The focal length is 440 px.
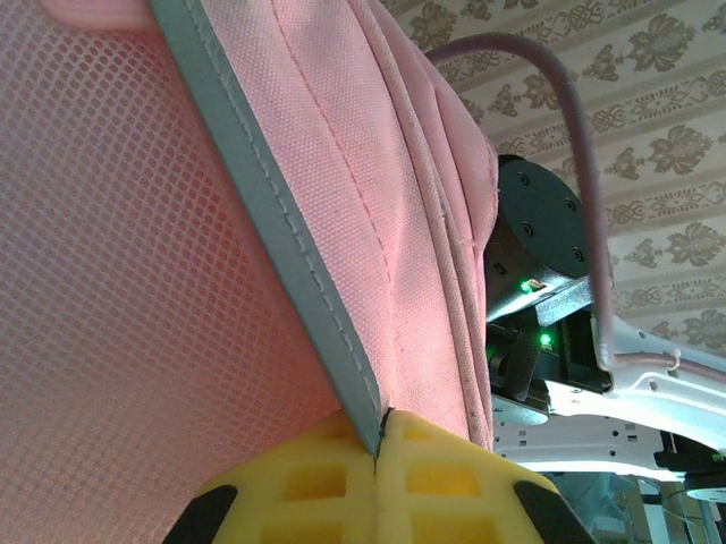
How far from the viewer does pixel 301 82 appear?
0.108m

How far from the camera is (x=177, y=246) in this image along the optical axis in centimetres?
10.1

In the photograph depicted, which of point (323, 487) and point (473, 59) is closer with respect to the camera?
point (323, 487)

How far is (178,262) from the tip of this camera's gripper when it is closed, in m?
0.059

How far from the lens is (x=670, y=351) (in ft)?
0.903

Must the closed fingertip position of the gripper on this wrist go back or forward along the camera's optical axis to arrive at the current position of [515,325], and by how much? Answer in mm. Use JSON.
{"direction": "forward", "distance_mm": 144}

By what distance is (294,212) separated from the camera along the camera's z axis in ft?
0.273

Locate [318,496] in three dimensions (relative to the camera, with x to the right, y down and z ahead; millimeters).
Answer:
(-8, 36, 70)

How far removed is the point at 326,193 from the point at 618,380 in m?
0.234

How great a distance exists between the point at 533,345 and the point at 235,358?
0.585 ft

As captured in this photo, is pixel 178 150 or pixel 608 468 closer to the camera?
pixel 178 150

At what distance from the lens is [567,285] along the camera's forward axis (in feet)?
0.610

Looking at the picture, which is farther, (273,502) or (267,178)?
(267,178)

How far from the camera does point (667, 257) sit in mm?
655

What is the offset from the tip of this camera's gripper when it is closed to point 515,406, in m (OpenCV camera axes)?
(0.080, 0.039, 0.148)

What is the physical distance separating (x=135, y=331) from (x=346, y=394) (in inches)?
2.13

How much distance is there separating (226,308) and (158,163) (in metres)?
0.036

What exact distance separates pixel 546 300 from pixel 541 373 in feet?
0.199

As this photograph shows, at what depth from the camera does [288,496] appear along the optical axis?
0.069 metres

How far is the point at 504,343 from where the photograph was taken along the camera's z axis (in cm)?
24.1

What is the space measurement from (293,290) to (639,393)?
26.4 cm

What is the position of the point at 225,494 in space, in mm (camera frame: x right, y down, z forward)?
(-20, 31, 61)

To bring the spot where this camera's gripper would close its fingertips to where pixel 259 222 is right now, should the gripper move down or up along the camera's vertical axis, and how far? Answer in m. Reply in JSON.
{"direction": "up", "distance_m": 0.044}

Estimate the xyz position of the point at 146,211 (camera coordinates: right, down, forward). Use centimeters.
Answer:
(-5.0, -1.4, 10.0)

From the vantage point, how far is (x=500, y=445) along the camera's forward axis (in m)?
0.475

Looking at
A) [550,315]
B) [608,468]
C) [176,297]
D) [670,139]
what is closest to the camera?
[176,297]

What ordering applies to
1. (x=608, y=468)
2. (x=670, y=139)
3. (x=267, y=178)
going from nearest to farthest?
(x=267, y=178), (x=608, y=468), (x=670, y=139)
